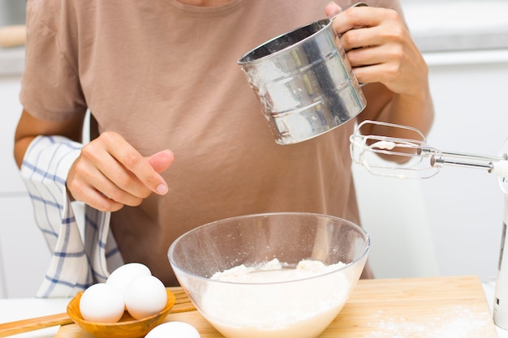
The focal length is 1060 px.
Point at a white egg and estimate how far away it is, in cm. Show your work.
Location: (101, 304)
Opposite edges: (79, 300), (124, 308)
Span in the image = sqrt((124 - 79)^2 + (308 - 300)^2) = 46 px
Physical span: about 4.9 cm
Depth = focal length * physical span / span in the image = 1060 * 4.9 / 46 = 112.9 cm
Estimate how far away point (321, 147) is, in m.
1.37
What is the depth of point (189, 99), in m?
1.34
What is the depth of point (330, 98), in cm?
110.3
